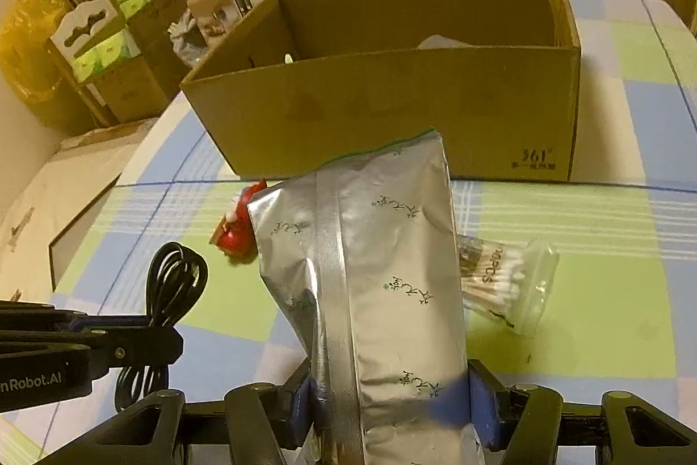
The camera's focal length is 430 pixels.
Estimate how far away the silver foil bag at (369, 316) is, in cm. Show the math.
Physical span ≈ 5.2 cm
Endpoints: (293, 326), (461, 306)
Span in the image = √((461 - 293)² + (326 - 306)²) = 169 px
Depth = focal length · physical span / span in the image = 430 · 5.2 / 169 = 13.2 cm
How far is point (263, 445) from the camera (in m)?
0.070
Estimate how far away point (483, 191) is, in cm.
35.4
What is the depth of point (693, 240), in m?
0.280
